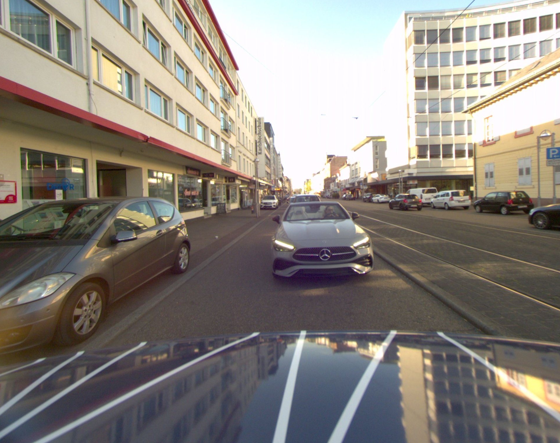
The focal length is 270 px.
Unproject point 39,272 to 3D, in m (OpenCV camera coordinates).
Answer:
(-2.46, 0.50, 3.07)

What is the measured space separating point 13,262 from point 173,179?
39.6 ft

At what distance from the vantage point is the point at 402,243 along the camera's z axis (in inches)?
316

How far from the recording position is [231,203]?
87.5 feet

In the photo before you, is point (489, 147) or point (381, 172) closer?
point (489, 147)

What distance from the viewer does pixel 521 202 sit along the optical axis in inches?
565

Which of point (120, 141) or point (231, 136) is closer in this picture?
point (120, 141)

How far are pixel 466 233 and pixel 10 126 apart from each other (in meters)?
13.5

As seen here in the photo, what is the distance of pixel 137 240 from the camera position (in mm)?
4450

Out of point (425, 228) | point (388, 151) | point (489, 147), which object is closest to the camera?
point (425, 228)

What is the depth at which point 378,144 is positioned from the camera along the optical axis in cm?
5436

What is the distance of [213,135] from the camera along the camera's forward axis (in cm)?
2245

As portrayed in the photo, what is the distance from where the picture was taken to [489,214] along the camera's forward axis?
1665 cm

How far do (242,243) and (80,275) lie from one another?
6919mm

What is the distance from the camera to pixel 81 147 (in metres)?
8.49

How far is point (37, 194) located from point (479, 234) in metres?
14.6

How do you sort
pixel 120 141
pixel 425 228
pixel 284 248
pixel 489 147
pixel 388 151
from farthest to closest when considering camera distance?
pixel 388 151 > pixel 489 147 > pixel 425 228 > pixel 120 141 > pixel 284 248

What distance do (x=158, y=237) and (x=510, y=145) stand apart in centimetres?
2482

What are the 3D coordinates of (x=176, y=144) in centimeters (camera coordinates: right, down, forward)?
(-554, -423, 1479)

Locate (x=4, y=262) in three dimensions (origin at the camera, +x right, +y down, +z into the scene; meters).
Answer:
(-2.92, 0.42, 3.20)

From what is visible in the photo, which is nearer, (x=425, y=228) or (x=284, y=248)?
(x=284, y=248)

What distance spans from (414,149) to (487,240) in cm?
3237

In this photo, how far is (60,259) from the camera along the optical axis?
325cm
